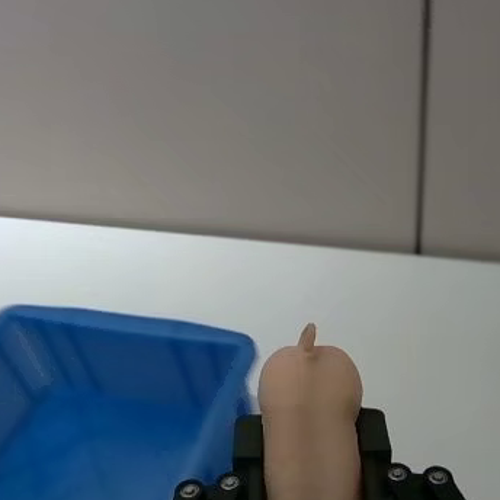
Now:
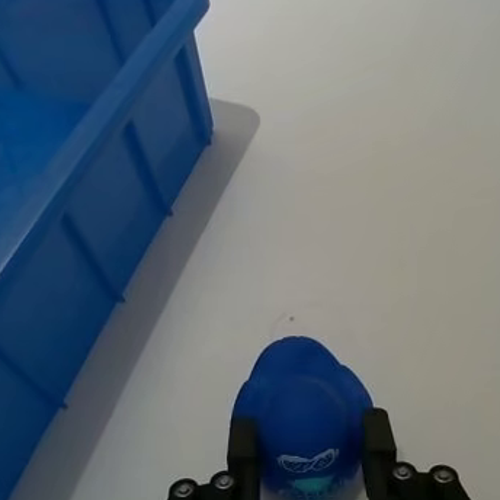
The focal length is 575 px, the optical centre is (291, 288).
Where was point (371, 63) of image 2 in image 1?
[377, 363]
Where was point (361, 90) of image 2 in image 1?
[371, 389]
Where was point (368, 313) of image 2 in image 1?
out of view
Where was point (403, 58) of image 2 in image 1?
[401, 359]
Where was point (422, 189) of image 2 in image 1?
hidden
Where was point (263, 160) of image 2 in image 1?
hidden
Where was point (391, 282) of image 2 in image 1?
out of view
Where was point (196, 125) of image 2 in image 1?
hidden
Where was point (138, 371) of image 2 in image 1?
out of view
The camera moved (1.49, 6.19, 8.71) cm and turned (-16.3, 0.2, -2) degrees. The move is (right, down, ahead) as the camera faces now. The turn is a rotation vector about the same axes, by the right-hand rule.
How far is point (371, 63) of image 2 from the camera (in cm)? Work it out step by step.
In image 1: (377, 363)
Lens distortion: small
Without the rotation = (377, 363) rotated by (16.3, -0.2, 2) degrees = (375, 201)
Shift in y = 201 - 63 = 138 px
Pixels from centre = 201 - 288 = -87 px
Depth = (focal length · move down - pixels from centre · move ahead) / shift = (575 · 6.19 - (-87) · 8.71) / 138 = (3559.25 - (-757.77)) / 138 = 4317.02 / 138 = 31.3 cm
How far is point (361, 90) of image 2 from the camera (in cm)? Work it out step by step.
In image 1: (371, 389)
Lens distortion: small
Without the rotation = (371, 389) rotated by (16.3, -0.2, 2) degrees = (367, 227)
Shift in y = 227 - 90 = 137 px
Pixels from centre = 227 - 288 = -61 px
Depth = (focal length · move down - pixels from centre · move ahead) / shift = (575 · 6.19 - (-61) · 8.71) / 137 = (3559.25 - (-531.31)) / 137 = 4090.56 / 137 = 29.9 cm
